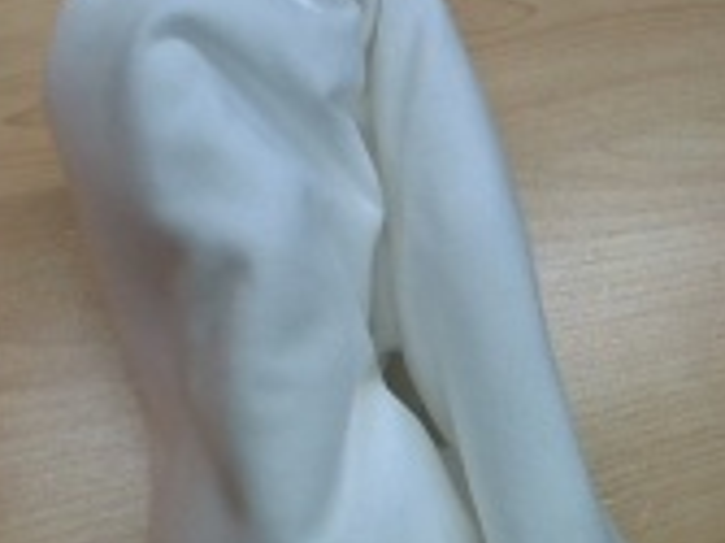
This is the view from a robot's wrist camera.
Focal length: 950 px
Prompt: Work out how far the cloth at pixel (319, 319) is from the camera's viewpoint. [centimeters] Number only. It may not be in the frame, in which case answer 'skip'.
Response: 15.2

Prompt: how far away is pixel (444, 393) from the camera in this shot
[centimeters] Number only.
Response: 16.5

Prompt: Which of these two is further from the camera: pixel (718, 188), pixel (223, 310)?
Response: pixel (718, 188)

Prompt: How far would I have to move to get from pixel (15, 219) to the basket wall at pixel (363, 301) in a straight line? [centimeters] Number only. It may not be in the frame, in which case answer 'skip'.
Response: skip

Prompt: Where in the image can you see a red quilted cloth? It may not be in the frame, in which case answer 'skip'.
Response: skip

